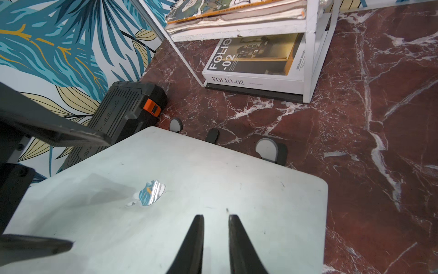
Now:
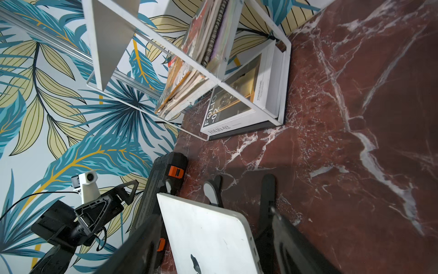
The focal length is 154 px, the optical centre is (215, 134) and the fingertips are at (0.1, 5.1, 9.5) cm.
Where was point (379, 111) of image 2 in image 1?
[396, 123]
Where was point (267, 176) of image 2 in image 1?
[279, 144]
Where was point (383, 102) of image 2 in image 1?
[401, 118]
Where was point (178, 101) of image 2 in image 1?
[224, 25]
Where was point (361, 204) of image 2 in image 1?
[362, 185]
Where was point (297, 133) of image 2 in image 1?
[319, 116]
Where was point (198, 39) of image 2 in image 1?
out of view
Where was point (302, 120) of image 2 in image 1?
[327, 107]
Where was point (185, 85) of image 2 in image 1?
[261, 9]
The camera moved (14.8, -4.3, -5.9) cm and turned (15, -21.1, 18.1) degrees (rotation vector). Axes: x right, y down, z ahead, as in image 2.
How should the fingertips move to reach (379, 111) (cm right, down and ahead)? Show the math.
Match in image 1: (396, 123)
Lens distortion: small
Without the rotation = (396, 123) rotated by (-15, 21.1, -18.1) degrees = (605, 56)
Disparity in x = 605 − 379 = 226 px
Pixels from centre = 605 − 215 = 390 px
Depth = (focal length × move right − pixels from centre × move ahead) / disparity = (154 × 14.8 − 390 × (-5.9)) / 226 = (2279.2 − (-2301)) / 226 = 4580.2 / 226 = 20.3 cm
Right of the camera ≈ 21.7 cm
Down from the camera ≈ -2.9 cm
Offset = (right, down, depth) − fingertips = (21.7, -2.9, 20.3) − (0.1, 5.1, 9.5) = (21.6, -8.0, 10.8) cm
Between the fingers? no
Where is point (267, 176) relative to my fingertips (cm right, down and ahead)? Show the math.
Match in image 1: (279, 144)
Lens distortion: small
Without the rotation = (279, 144) rotated by (-15, 21.1, -18.1) degrees = (374, 156)
Disparity in x = 374 − 267 = 107 px
Pixels from centre = 374 − 215 = 159 px
Depth = (focal length × move right − pixels from centre × move ahead) / disparity = (154 × 14.8 − 159 × (-5.9)) / 107 = (2279.2 − (-938.1)) / 107 = 3217.3 / 107 = 30.1 cm
Right of the camera ≈ 10.1 cm
Down from the camera ≈ 7.7 cm
Offset = (right, down, depth) − fingertips = (10.1, 7.7, 30.1) − (0.1, 5.1, 9.5) = (10.0, 2.6, 20.6) cm
Between the fingers? no
